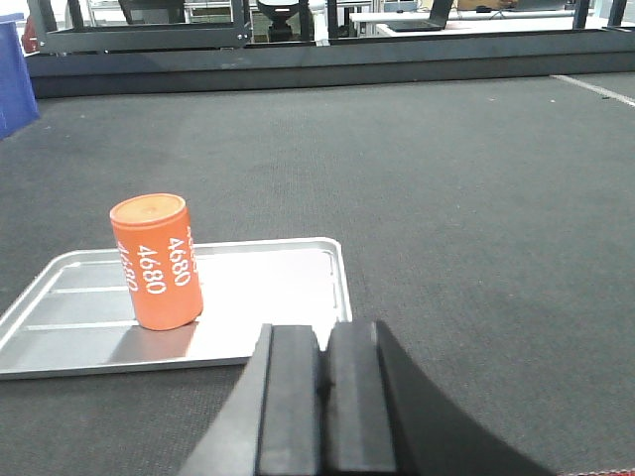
After mirroring the image top-to-bottom, is the orange capacitor on the left or right side? -> left
If this photo were rotated 180 degrees, would the orange capacitor end up left of centre? -> no
